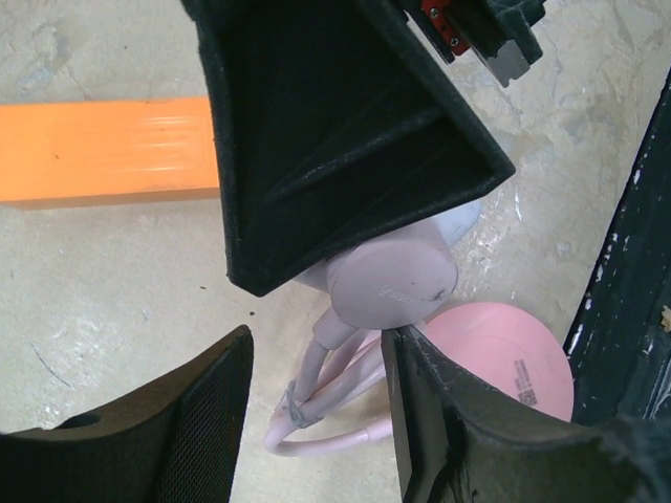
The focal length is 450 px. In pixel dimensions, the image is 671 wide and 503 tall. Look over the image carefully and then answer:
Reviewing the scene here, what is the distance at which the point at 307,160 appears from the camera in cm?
10.2

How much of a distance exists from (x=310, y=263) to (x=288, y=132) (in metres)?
0.039

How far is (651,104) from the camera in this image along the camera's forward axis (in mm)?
293

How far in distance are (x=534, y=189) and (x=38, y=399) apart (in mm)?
317

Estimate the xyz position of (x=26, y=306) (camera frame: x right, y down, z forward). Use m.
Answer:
(-0.174, 0.031, 0.256)

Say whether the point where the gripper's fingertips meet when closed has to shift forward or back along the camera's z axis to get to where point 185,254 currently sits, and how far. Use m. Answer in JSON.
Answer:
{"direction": "forward", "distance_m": 0.116}

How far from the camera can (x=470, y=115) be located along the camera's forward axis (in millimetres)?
83

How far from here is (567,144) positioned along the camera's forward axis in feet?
0.939

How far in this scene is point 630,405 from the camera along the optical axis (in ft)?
0.884

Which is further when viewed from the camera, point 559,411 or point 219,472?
point 559,411

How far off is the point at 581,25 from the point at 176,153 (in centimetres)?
27.2

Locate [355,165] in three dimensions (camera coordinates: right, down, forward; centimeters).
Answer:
(0.5, -2.0, 10.5)

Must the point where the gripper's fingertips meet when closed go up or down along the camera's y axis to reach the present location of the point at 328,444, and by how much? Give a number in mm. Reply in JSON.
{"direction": "down", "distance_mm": 84}

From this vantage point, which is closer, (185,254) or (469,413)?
(469,413)

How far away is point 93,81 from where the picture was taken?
0.270 meters

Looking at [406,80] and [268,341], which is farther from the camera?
[268,341]

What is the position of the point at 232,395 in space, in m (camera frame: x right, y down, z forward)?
(-0.027, 0.038, 0.120)

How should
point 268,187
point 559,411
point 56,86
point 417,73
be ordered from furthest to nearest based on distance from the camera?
1. point 56,86
2. point 559,411
3. point 268,187
4. point 417,73

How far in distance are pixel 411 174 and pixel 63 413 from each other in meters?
0.249

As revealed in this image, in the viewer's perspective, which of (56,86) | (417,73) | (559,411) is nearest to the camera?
(417,73)

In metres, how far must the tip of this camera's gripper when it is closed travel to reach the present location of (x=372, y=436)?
0.134

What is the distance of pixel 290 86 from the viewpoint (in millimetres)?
90

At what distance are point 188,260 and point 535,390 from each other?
212mm

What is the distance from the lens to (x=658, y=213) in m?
0.283

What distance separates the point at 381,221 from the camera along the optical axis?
0.110 m

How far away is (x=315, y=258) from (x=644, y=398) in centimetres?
26.1

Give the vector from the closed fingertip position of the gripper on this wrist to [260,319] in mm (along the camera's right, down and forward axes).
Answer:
(-40, 14, 116)
